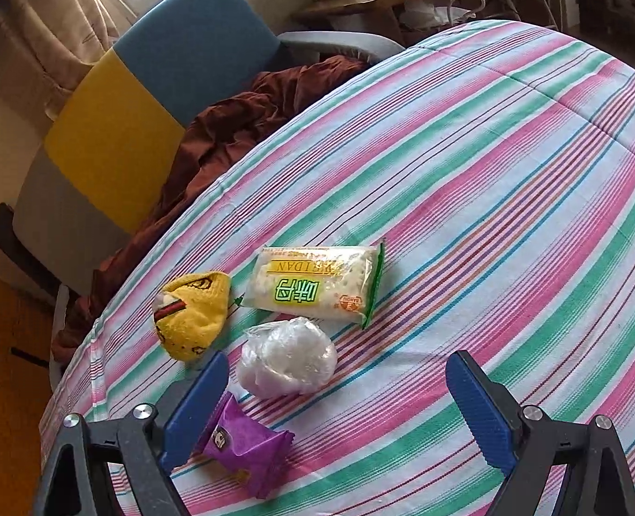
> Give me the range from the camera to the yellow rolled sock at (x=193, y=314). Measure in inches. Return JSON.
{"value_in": 8.0}
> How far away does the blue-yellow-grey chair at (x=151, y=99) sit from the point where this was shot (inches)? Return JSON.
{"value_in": 23.9}
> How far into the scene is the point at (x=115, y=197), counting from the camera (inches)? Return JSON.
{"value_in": 28.0}
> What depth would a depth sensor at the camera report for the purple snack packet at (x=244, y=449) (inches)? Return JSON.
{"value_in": 5.4}
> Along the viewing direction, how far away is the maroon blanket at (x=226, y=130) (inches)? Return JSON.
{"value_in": 18.0}
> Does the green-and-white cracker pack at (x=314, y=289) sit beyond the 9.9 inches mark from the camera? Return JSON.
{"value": false}
